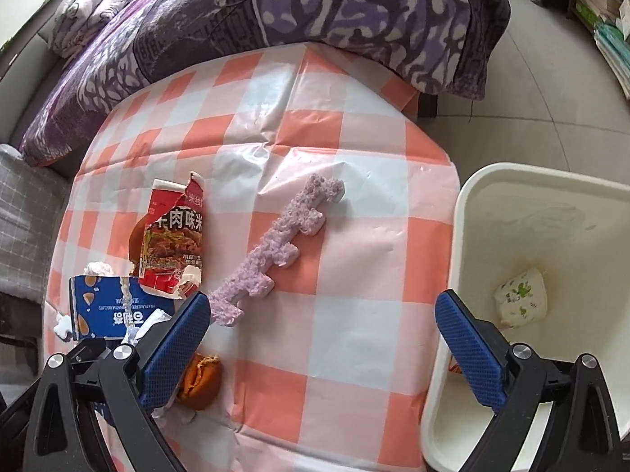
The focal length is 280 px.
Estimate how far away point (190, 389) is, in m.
0.16
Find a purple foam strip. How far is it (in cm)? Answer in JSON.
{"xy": [278, 238], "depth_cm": 18.9}
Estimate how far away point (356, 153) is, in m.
0.22
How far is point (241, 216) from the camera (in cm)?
21.1
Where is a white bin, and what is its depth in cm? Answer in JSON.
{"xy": [549, 256], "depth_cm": 27.7}
